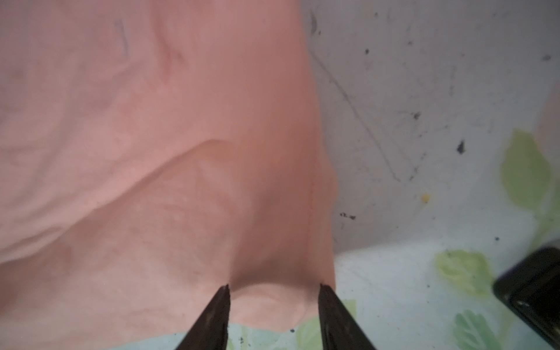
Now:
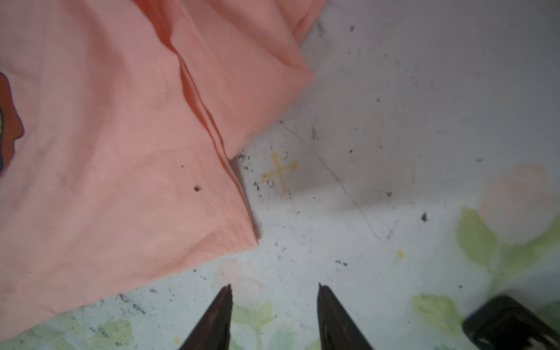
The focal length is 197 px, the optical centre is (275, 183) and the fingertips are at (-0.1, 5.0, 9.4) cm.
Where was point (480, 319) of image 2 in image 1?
[518, 278]
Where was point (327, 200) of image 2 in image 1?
[331, 128]
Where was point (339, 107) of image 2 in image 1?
out of view
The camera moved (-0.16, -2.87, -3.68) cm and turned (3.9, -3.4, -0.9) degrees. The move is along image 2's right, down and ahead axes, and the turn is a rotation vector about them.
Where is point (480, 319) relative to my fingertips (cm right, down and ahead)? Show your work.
Same point in image 1: (518, 278)
Lens distortion: small
Without the rotation = (518, 278) rotated by (-3.9, 3.4, 0.9) degrees = (559, 308)
Parallax in x = 559 - 480 = 79 px
Pixels from centre = 559 - 275 = 284 px
Depth = (focal length * move right - pixels from centre * move ahead) / parallax = (197 * (-0.16) - 284 * (-3.68)) / 79 = (-31.52 - (-1045.12)) / 79 = 1013.6 / 79 = 12.8 cm
Right of the camera ~ 13.4 cm
Down from the camera ~ 8.3 cm
From the fingertips = (right, down, depth) - fingertips = (13.4, 8.3, 12.8) - (-0.1, 5.0, 9.4) = (13.5, 3.3, 3.4) cm
Between the fingers? no
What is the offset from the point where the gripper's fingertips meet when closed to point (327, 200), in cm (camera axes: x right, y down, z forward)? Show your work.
Same point in image 1: (331, 128)
Lens distortion: small
Without the rotation = (331, 128) rotated by (-3.9, 3.4, 0.9) degrees = (344, 142)
Parallax in y = 142 - 200 = -58 px
Pixels from centre = 142 - 183 = -41 px
Depth = (focal length * move down - pixels from centre * move ahead) / parallax = (197 * (-2.87) - (-41) * (-3.68)) / (-58) = (-565.39 - 150.88) / (-58) = -716.27 / (-58) = 12.3 cm
Right of the camera = (x - centre x) * depth / focal length = (327 - 275) * 12.3 / 197 = 3.2 cm
Down from the camera = (y - centre y) * depth / focal length = (200 - 183) * 12.3 / 197 = 1.1 cm
From the fingertips = (right, down, depth) - fingertips = (3.2, 1.1, 12.3) - (-0.1, 5.0, 9.4) = (3.3, -3.9, 2.9) cm
Between the fingers? no
